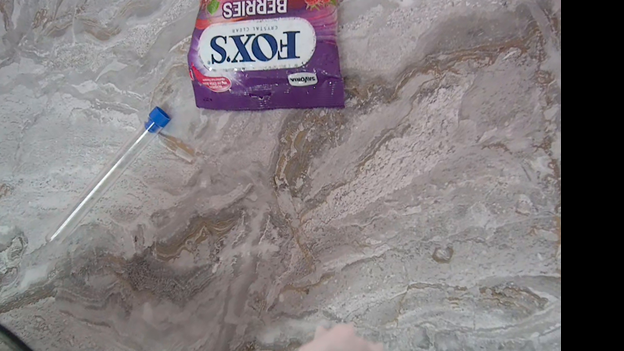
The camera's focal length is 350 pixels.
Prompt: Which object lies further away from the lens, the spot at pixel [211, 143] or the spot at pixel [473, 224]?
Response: spot at pixel [211, 143]

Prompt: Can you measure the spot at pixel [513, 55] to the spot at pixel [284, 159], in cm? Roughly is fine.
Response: 19

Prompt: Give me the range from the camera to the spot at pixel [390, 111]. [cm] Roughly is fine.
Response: 27

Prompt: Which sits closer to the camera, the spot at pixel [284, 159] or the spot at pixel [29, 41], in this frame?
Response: spot at pixel [284, 159]

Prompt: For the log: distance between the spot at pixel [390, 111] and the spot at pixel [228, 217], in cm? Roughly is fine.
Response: 16

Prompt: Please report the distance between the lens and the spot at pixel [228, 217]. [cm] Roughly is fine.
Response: 30

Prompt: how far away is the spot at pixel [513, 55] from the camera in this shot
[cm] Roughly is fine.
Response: 25

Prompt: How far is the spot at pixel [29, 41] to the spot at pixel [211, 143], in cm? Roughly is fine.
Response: 27

